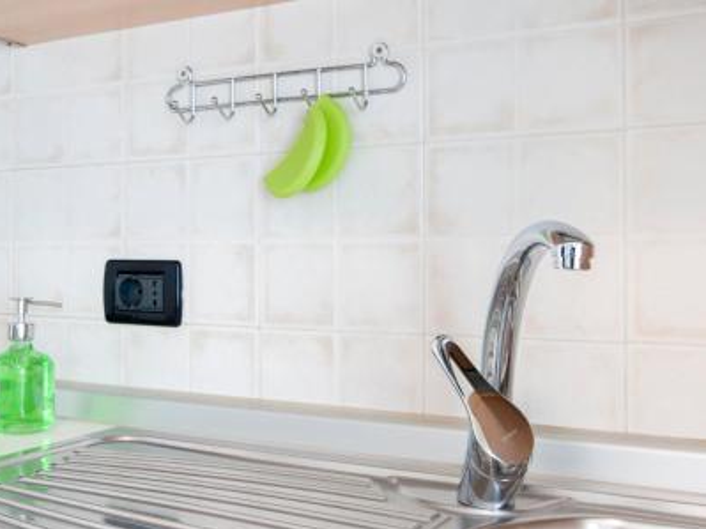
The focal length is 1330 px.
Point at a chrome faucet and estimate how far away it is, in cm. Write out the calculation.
Location: (501, 352)
Opposite edges: (476, 505), (544, 222)
Span in pixels = sqrt((544 - 476)**2 + (505 - 222)**2) = 291 px
Real span ~ 26.3 cm
Depth = focal length * real span / span in pixels = 1330 * 26.3 / 291 = 120.2 cm
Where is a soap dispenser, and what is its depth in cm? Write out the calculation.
Location: (22, 379)
Opposite edges: (18, 432), (27, 298)
Span in pixels = sqrt((27 - 18)**2 + (432 - 298)**2) = 134 px
Real span ~ 15.0 cm
Depth = focal length * real span / span in pixels = 1330 * 15.0 / 134 = 148.9 cm
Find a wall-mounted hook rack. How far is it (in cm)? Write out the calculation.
Location: (275, 92)
Opposite edges: (165, 101), (407, 73)
Span in pixels = sqrt((407 - 165)**2 + (101 - 73)**2) = 244 px
Real span ~ 27.2 cm
Depth = focal length * real span / span in pixels = 1330 * 27.2 / 244 = 148.3 cm
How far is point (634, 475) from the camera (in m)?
1.239
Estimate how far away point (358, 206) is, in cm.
140.3
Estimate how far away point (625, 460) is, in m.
1.243
